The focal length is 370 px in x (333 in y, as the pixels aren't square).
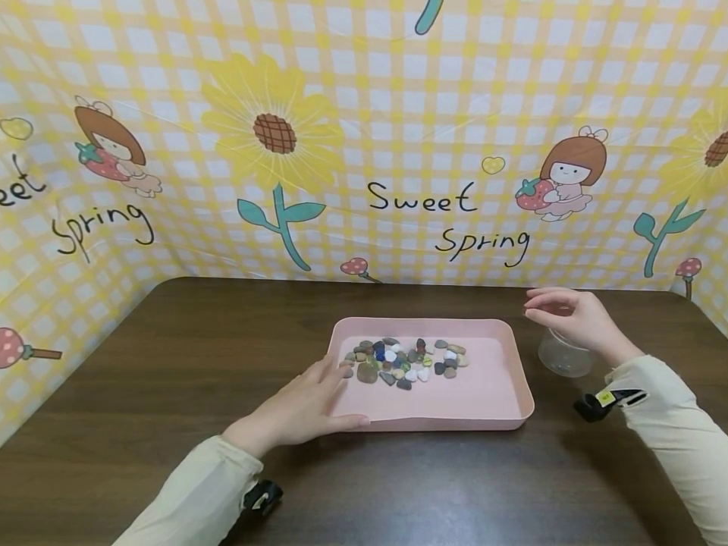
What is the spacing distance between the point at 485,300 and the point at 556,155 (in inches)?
12.17

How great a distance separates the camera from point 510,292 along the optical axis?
67.9 centimetres

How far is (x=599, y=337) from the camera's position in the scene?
0.38 meters

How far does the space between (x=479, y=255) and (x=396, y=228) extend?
15.6 cm

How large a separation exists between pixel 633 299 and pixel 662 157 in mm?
321

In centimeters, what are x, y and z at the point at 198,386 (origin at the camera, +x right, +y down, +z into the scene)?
(-22.1, 17.2, 54.9)

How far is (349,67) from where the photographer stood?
421mm

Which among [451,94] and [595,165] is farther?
[595,165]

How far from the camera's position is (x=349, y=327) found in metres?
0.60

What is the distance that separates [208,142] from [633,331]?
0.73 metres

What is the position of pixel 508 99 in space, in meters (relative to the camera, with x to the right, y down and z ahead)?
(0.172, -0.232, 0.422)

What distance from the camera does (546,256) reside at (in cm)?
60.7

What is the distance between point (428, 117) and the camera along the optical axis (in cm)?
44.7

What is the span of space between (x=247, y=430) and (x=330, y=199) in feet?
1.17

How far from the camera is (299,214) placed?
1.996ft

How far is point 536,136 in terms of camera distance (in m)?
0.45

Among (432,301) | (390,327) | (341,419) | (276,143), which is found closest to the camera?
(341,419)

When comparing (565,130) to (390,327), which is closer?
(565,130)

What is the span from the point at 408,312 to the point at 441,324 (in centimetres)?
7.9

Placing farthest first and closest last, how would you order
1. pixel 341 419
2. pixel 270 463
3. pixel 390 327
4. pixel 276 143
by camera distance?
1. pixel 390 327
2. pixel 276 143
3. pixel 270 463
4. pixel 341 419

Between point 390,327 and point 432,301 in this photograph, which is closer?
point 390,327

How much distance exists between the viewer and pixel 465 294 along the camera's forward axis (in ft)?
2.25

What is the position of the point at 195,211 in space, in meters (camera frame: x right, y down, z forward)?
(-0.251, -0.103, 0.611)
